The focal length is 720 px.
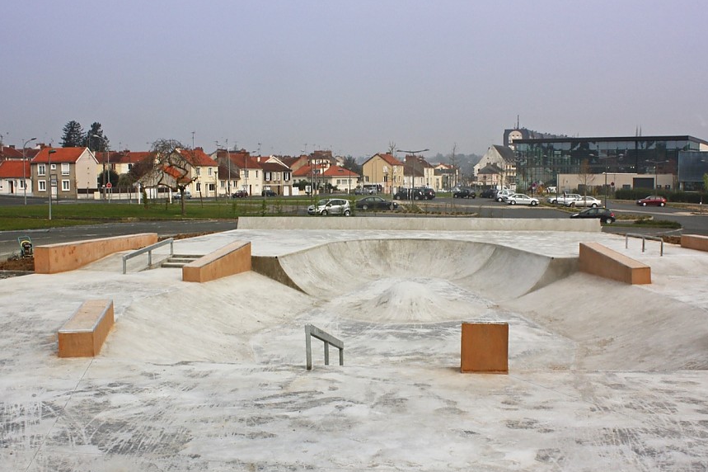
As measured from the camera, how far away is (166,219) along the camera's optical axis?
43446 mm

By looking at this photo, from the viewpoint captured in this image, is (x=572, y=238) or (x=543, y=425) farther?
(x=572, y=238)

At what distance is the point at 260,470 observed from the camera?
20.1ft

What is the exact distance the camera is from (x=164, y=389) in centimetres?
857

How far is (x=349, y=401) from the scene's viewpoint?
802 cm

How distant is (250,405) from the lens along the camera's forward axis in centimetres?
791

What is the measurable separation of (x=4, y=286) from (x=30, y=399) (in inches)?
327

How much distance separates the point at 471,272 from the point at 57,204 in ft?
155

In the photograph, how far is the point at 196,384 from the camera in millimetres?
8842

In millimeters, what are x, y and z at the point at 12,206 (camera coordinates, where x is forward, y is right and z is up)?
(58542, -27439, 2345)

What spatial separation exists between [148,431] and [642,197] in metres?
73.8

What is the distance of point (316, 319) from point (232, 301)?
217 cm

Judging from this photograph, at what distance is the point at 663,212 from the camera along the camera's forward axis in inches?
2069

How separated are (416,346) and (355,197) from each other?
57295 millimetres

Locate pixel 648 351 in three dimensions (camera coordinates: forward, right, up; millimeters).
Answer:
(12708, 5195, -2046)

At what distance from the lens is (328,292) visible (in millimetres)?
22636

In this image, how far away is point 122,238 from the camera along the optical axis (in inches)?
893

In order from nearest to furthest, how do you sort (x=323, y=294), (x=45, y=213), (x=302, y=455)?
1. (x=302, y=455)
2. (x=323, y=294)
3. (x=45, y=213)

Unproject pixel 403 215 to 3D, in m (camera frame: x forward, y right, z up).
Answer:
(43.51, 2.97, 1.21)

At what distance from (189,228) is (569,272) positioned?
2117 centimetres

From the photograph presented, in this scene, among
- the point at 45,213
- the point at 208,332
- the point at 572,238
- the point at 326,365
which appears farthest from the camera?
the point at 45,213

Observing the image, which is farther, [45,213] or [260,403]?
[45,213]

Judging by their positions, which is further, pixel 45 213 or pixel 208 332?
pixel 45 213
